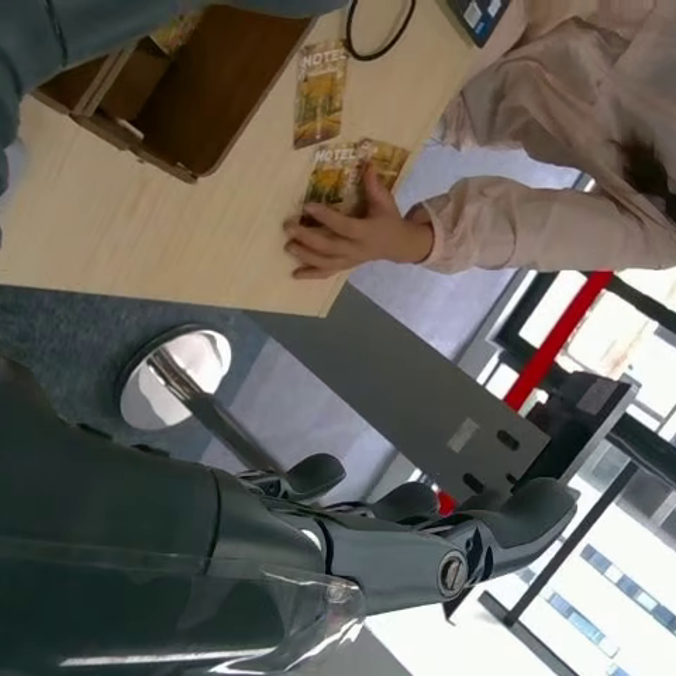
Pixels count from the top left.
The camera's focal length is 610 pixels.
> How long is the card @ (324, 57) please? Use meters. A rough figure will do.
0.08 meters
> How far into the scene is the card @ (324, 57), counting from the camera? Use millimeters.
463 millimeters
